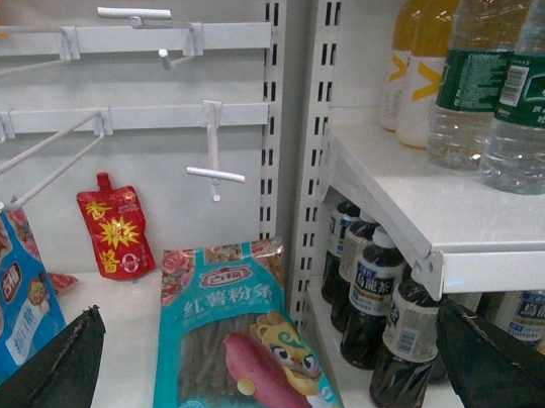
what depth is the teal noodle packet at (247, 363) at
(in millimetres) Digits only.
447

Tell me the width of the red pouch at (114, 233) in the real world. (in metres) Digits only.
0.091

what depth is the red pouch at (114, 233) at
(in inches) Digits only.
25.1

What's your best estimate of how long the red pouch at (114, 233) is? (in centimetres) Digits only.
17.6

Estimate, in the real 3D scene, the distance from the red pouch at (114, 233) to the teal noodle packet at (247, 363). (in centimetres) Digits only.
31.1

